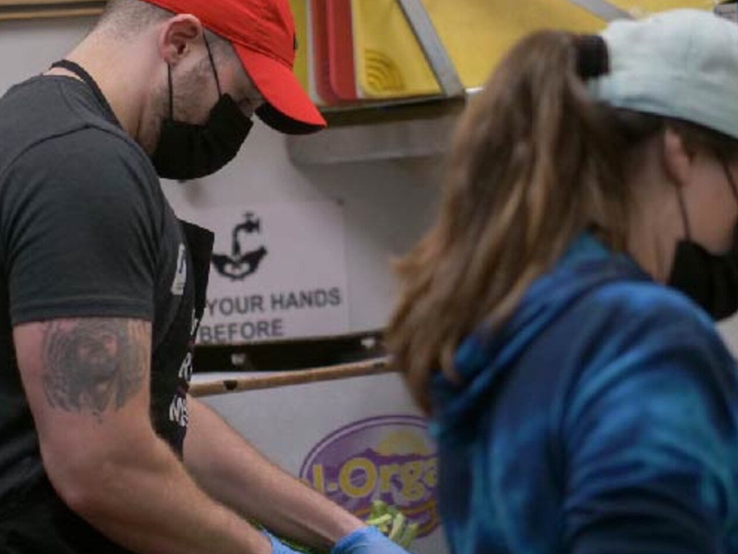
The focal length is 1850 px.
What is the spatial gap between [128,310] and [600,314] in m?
0.80

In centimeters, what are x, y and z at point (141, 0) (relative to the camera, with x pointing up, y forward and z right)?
(34, 230, -28)

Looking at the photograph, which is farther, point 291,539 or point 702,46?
point 291,539

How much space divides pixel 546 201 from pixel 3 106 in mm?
968

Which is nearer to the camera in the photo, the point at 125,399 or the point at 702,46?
the point at 702,46

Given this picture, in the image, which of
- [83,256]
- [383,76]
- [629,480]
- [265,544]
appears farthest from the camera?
[383,76]

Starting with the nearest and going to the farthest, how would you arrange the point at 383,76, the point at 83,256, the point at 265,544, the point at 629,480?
the point at 629,480 < the point at 83,256 < the point at 265,544 < the point at 383,76

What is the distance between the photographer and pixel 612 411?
124 centimetres

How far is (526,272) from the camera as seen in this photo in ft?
4.40

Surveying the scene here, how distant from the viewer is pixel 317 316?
318cm

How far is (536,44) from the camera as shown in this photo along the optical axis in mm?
1419

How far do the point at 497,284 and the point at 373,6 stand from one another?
150cm

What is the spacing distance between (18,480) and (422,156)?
119 cm

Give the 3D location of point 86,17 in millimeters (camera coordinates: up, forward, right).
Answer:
(422, 3026, -461)

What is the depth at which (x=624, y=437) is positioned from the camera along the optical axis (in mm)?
1232

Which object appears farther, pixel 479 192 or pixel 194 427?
pixel 194 427

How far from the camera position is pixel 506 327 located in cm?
133

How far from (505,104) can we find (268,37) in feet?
3.24

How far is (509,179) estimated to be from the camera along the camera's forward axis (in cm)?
137

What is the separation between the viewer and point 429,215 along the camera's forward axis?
3.28 metres

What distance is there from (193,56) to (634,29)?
38.0 inches

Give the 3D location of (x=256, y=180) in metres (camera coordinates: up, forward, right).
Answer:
(0.16, 3.13, -0.19)

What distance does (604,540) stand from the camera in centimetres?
122
